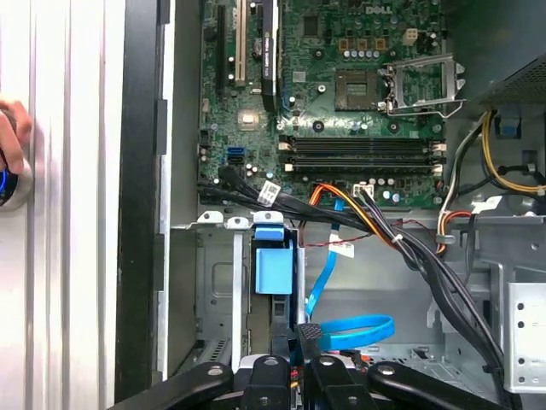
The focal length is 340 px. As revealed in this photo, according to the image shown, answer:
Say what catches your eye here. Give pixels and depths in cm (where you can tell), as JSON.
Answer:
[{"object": "blue data cable", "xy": [350, 328]}, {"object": "disk", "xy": [275, 266], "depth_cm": 19.7}, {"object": "motherboard", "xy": [341, 95], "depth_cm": 34.0}]

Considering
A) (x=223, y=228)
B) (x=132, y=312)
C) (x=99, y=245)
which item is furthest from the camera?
(x=99, y=245)

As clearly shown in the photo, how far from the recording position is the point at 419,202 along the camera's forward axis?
335 millimetres

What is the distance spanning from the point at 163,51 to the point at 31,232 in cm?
29.0

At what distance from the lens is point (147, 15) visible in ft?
0.62

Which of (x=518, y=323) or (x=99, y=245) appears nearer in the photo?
(x=518, y=323)

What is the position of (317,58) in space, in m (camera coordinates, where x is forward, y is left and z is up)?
(0.343, -0.048, 0.153)

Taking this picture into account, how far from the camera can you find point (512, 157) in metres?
0.34

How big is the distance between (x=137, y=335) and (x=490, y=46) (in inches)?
13.10

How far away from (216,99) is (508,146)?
30.2 centimetres

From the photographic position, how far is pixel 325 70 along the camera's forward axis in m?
0.34

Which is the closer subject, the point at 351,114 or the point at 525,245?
the point at 525,245

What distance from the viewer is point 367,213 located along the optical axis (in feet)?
0.93

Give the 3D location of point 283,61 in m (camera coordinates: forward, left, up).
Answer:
(0.331, -0.012, 0.145)

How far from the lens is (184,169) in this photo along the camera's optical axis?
11.25 inches

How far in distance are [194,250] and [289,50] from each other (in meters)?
0.23

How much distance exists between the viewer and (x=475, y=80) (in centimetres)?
29.3

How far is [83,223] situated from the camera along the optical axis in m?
0.36
